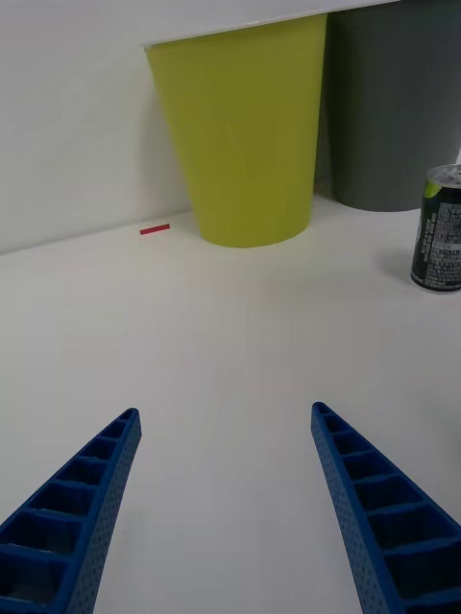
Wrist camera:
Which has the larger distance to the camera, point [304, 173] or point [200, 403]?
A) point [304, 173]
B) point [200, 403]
A
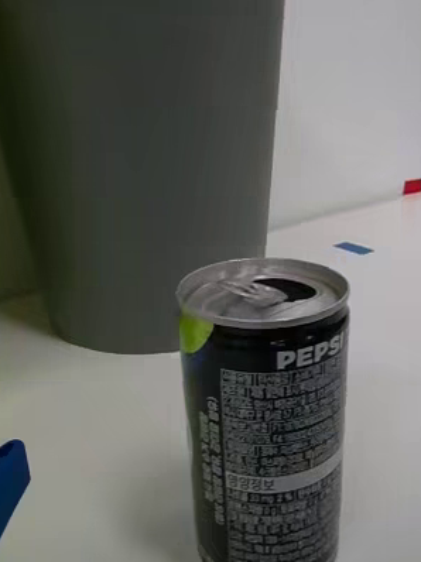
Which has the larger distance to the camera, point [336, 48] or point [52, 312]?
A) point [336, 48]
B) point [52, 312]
A
